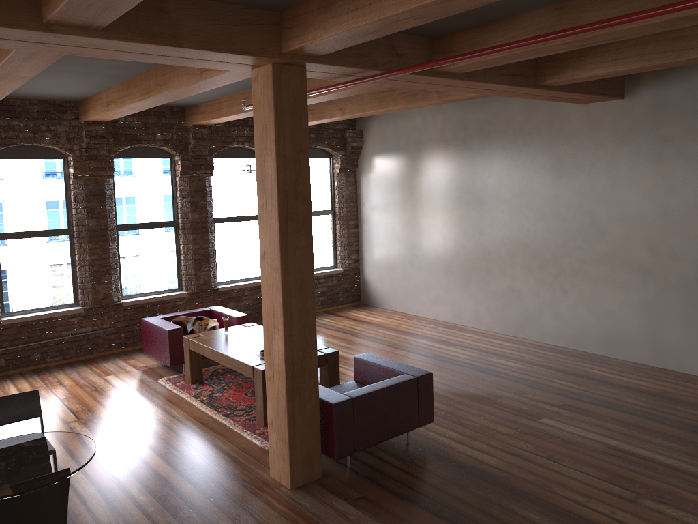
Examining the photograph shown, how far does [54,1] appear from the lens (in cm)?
294

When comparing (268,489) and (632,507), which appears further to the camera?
(268,489)

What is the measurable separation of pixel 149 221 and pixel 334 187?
337 cm

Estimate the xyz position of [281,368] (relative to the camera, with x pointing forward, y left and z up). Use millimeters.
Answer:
(4390, 488, -973)

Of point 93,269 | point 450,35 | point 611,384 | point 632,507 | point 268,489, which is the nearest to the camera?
point 632,507

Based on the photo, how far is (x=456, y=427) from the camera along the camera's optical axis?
5462 millimetres

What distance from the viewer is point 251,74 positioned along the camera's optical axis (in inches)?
173

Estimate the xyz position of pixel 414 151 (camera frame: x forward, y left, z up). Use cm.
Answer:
(970, -105, 132)

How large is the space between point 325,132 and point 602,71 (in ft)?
18.5

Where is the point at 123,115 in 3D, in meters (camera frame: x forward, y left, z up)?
(7.28, 2.72, 1.43)

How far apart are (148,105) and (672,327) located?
246 inches

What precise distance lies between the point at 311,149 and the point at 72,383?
529 cm

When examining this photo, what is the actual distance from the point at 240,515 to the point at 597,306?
5161 millimetres

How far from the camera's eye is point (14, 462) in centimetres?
300

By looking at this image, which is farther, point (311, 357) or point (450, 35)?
point (450, 35)

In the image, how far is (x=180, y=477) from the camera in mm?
4704

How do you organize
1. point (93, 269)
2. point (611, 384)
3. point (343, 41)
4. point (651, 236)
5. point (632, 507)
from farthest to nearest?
point (93, 269), point (651, 236), point (611, 384), point (632, 507), point (343, 41)

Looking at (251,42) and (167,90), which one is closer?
(251,42)

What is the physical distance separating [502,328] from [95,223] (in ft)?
19.0

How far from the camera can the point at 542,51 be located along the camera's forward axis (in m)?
4.31

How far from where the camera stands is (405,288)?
10.1 metres

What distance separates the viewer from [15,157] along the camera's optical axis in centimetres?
761

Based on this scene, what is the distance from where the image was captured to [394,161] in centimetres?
1007
